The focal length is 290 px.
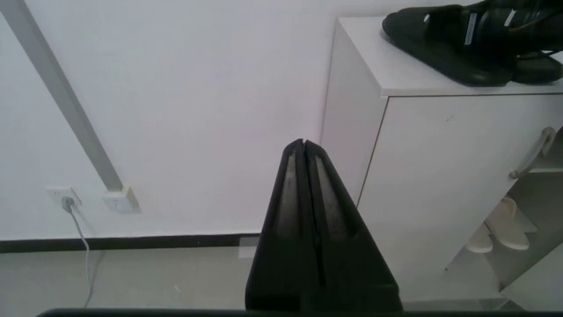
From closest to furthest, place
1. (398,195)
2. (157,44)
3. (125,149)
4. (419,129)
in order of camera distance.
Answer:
(419,129) → (398,195) → (157,44) → (125,149)

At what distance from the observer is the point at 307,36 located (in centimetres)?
62.3

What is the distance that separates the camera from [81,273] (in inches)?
40.31

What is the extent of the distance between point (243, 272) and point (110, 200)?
0.499 meters

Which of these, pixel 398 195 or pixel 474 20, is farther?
pixel 398 195

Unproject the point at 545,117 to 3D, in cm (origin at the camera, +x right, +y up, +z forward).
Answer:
(38.8, 6.5, 40.8)

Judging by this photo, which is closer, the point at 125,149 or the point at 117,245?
the point at 125,149

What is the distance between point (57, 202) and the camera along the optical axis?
35.60 inches

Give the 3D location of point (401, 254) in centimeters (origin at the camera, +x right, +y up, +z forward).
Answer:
(28.0, -20.9, 64.9)

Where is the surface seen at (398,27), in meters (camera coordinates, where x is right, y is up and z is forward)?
(0.189, 0.214, 0.448)

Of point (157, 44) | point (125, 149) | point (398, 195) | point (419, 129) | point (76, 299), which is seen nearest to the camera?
point (419, 129)

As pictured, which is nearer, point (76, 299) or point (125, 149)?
point (125, 149)

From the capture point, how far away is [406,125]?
39.2 cm

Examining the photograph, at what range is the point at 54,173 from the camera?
82.9 cm

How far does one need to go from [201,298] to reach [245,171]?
0.495 metres

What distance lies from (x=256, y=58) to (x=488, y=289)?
3.262ft

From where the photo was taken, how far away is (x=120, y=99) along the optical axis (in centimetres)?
68.8

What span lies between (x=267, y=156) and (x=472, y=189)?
50.3 centimetres

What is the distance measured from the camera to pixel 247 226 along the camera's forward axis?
105.1cm

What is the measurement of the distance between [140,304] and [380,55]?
3.270 ft

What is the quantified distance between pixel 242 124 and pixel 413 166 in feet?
1.468

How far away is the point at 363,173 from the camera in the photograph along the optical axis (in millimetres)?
456

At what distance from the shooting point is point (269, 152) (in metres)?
0.820
